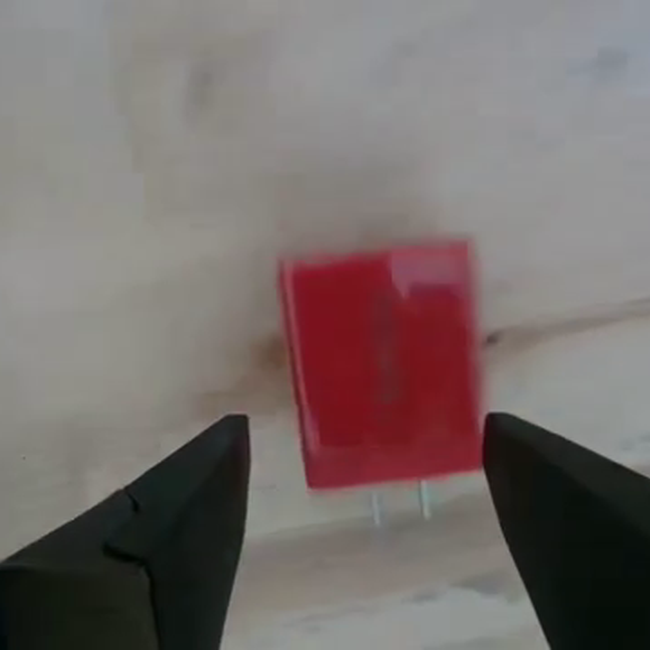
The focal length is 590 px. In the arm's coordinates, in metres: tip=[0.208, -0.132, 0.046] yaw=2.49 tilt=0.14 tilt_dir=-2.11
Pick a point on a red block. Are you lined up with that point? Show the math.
Red block: pixel (374, 306)
Where the gripper would land: (355, 388)
Offset right in the picture ≈ 0.005 m
Offset up in the picture ≈ 0.019 m
Picture right, in the arm's axes = (cos(yaw), sin(yaw)) = (cos(2.49), sin(2.49)) = (-0.795, 0.606)
Picture up, in the arm's axes = (-sin(yaw), cos(yaw)) = (-0.606, -0.795)
Move = offset right × picture right + offset up × picture up = 0.005 × (-0.795, 0.606) + 0.019 × (-0.606, -0.795) = (-0.015, -0.012) m
Target = tip + move = (0.208, -0.132) + (-0.015, -0.012) = (0.193, -0.144) m
Length of the move = √((-0.015)² + (-0.012)²) = 0.019 m
Lined up (within 0.02 m)? 0.019 < 0.02, so yes
